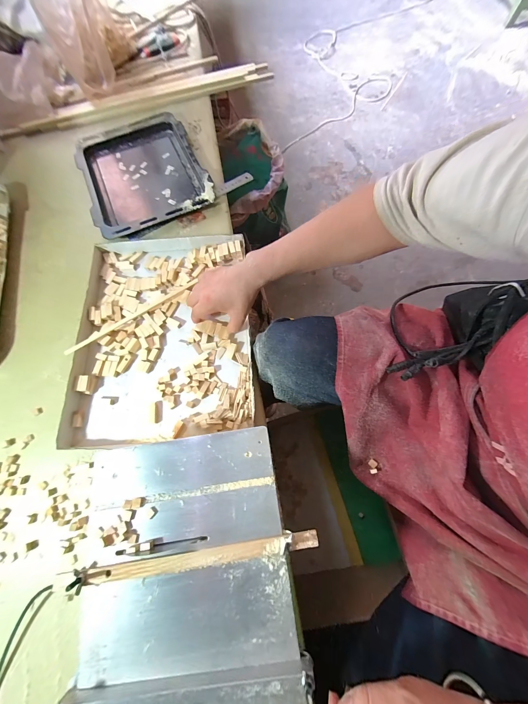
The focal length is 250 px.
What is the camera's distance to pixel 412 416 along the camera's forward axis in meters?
0.363

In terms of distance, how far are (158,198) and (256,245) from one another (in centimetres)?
70.0

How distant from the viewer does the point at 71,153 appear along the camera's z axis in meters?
0.634

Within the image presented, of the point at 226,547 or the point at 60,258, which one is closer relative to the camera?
the point at 226,547

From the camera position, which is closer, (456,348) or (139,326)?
(456,348)

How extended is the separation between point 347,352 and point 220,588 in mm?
310

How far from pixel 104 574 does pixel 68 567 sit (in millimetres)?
136

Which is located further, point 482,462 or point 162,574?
point 482,462

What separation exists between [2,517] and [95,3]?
3.985ft

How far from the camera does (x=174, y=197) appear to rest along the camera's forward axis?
0.587m

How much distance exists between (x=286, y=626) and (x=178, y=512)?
0.524ft

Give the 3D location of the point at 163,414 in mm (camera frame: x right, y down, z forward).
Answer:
(-168, 105, 423)

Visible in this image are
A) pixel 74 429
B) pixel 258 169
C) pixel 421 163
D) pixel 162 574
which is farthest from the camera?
pixel 258 169

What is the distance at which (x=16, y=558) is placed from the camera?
1.187 ft

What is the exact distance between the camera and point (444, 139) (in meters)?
1.604

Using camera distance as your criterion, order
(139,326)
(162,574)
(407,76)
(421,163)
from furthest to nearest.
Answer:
(407,76) > (139,326) > (162,574) > (421,163)

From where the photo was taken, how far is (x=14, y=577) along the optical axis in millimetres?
354

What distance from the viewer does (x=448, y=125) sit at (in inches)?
61.59

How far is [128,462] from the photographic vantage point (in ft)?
1.054

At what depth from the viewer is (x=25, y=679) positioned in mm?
317

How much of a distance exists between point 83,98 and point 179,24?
19.42 inches

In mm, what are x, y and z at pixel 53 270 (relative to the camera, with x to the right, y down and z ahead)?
(-444, -172, 533)

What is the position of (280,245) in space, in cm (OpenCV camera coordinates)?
(2.4, -15.1, 35.7)
